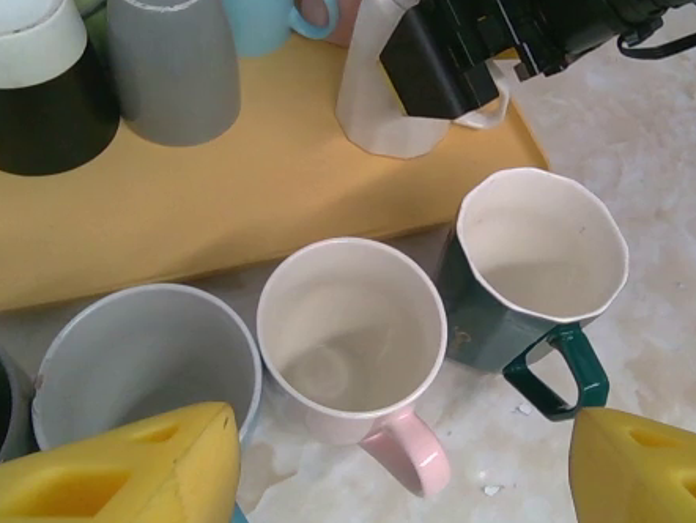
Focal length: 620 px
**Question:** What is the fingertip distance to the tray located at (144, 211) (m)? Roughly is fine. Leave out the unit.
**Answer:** 0.33

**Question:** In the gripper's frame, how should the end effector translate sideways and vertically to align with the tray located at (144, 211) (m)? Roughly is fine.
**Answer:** left by 0.16 / down by 0.10

